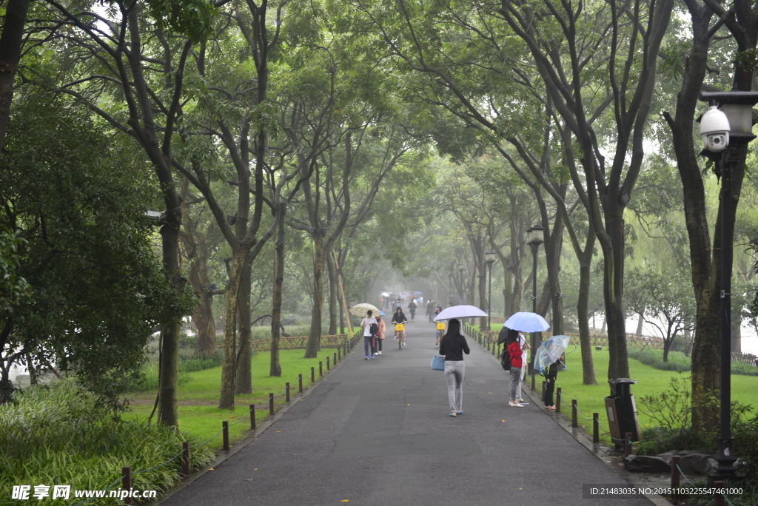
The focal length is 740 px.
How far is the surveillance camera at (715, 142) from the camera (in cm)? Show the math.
Edges: (701, 139), (729, 139)
True span ≈ 27.9 cm
Apparent span = 729 − 701 = 28 px
Distance = focal length × true span / apparent span = 740 × 27.9 / 28 = 737.4 cm
